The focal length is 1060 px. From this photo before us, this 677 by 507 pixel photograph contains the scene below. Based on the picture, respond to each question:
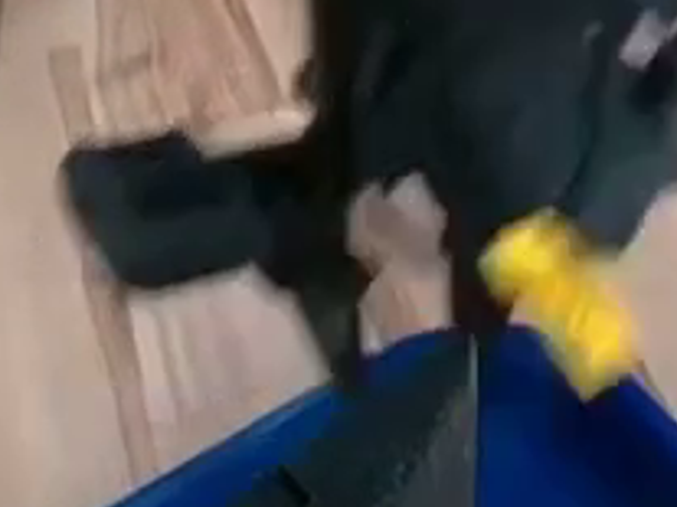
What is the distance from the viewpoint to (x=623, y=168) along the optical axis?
0.229 metres

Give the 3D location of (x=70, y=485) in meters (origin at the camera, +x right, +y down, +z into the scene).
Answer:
(-0.091, 0.081, 0.399)

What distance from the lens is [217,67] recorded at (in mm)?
548

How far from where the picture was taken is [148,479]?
0.395 meters

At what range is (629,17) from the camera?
0.610ft

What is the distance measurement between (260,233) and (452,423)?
0.591 ft

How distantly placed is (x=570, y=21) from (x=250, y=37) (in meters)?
0.392

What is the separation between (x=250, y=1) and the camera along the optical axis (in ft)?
1.915

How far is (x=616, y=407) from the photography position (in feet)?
1.171

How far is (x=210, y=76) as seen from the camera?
0.545 m

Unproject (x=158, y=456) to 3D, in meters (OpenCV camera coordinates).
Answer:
(-0.061, 0.072, 0.400)

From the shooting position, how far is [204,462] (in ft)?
1.215

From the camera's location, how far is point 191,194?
0.863 ft

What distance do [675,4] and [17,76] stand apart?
0.445m

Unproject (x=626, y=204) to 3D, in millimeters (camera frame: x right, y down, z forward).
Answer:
(66, -11, 234)

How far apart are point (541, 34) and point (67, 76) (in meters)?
0.417

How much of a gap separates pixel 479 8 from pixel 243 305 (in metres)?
0.273
